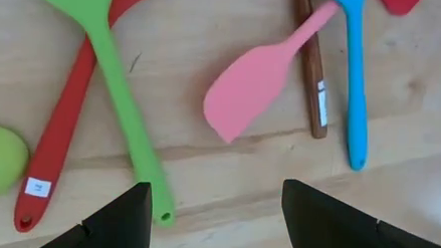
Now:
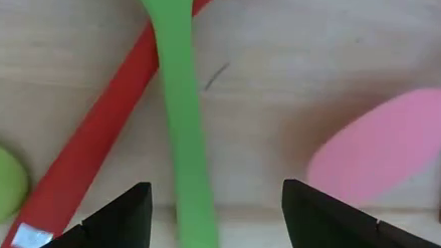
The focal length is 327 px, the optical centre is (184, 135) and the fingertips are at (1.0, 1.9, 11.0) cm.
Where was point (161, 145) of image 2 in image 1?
[109, 113]
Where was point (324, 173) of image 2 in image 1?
[213, 113]
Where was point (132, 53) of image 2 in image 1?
[79, 56]
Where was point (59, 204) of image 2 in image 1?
[51, 163]
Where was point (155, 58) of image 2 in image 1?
[94, 57]
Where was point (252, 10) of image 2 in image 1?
[146, 19]
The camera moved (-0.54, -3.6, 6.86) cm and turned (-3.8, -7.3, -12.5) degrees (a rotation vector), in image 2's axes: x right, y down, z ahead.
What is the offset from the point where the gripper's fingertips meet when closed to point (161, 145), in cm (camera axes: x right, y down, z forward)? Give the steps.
Match in image 1: (109, 113)
Lens distortion: small
Corrected for the turn = (109, 113) rotated by (3.8, 7.3, 12.5) degrees = (160, 81)
Parallax in y = 81 - 145 = -64 px
Pixels from centre = 81 - 135 = -54 px
Depth = (focal length × move down - pixels from centre × move ahead) / parallax = (327 × (-3.6) - (-54) × 6.86) / (-64) = (-1177.2 - (-370.44)) / (-64) = -806.76 / (-64) = 12.6 cm
Right of the camera = (x - centre x) × depth / focal length = (161 - 184) × 12.6 / 327 = -0.9 cm
Down from the camera = (y - centre y) × depth / focal length = (145 - 135) × 12.6 / 327 = 0.4 cm
Offset = (right, down, depth) - fingertips = (-0.9, 0.4, 12.6) - (1.0, 1.9, 11.0) = (-1.9, -1.5, 1.6) cm
If I closed now, would that point be between the fingertips? no
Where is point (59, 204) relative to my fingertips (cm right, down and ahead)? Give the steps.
Match in image 1: (51, 163)
Lens distortion: small
Corrected for the turn = (51, 163) rotated by (3.8, 7.3, 12.5) degrees = (97, 117)
Parallax in y = 117 - 204 = -87 px
Pixels from centre = 117 - 135 = -18 px
Depth = (focal length × move down - pixels from centre × move ahead) / parallax = (327 × (-3.6) - (-18) × 6.86) / (-87) = (-1177.2 - (-123.48)) / (-87) = -1053.72 / (-87) = 12.1 cm
Right of the camera = (x - centre x) × depth / focal length = (59 - 184) × 12.1 / 327 = -4.6 cm
Down from the camera = (y - centre y) × depth / focal length = (204 - 135) × 12.1 / 327 = 2.6 cm
Offset = (right, down, depth) - fingertips = (-4.6, 2.6, 12.1) - (1.0, 1.9, 11.0) = (-5.6, 0.7, 1.1) cm
If I closed now, would that point be between the fingertips? no
